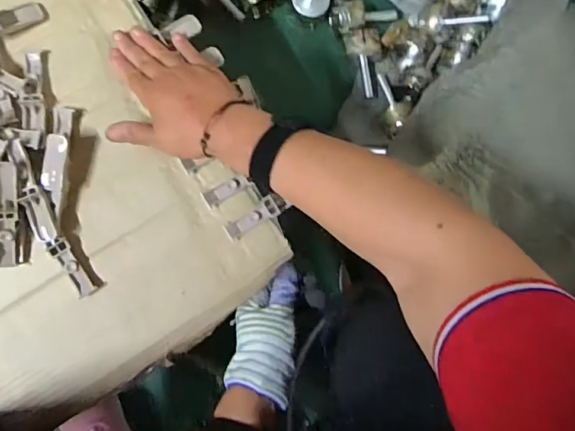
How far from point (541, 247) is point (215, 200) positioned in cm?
51.1

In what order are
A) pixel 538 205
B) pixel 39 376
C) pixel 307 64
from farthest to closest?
pixel 307 64 > pixel 538 205 > pixel 39 376

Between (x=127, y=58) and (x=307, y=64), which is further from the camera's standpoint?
(x=307, y=64)

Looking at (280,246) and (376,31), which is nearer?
(280,246)

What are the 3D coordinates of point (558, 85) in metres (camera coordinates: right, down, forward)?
(0.371, -0.179, 0.658)

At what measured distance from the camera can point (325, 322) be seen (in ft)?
1.581

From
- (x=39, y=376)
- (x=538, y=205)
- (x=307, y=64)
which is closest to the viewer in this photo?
(x=39, y=376)

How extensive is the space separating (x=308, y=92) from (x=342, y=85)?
0.204 ft

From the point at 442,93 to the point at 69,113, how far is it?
523mm

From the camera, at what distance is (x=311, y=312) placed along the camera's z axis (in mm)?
489

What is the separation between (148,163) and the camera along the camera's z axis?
0.463m

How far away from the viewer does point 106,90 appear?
46.4 centimetres

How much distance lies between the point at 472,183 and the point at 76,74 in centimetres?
54.5

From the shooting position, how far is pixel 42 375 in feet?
1.404

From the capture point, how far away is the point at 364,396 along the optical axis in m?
0.449

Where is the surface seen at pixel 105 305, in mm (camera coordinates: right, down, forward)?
(-179, 89, 440)

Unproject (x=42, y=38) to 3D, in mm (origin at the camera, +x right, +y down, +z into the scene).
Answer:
(-252, -182, 454)

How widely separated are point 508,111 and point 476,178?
101mm

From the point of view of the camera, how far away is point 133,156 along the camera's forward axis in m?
0.462

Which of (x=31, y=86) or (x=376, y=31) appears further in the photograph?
(x=376, y=31)

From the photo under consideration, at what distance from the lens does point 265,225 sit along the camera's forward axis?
47.6cm

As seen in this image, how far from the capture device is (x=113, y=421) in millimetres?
643

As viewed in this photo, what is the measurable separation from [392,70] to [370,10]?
112 millimetres
